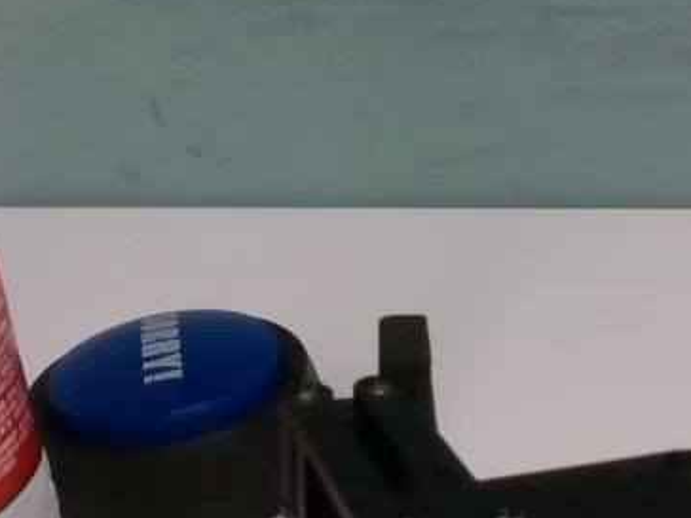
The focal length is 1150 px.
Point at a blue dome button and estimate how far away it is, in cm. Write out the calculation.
Pixel: (156, 380)
Endpoints: (50, 402), (279, 356)
Size in the image = sqrt((279 - 50)^2 + (402 - 356)^2) = 234 px
Physical size: about 6.1 cm
Depth = focal length * physical size / size in the image = 1150 * 6.1 / 234 = 30.0 cm
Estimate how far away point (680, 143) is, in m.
0.481
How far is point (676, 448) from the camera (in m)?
0.324
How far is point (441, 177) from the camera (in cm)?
51.5
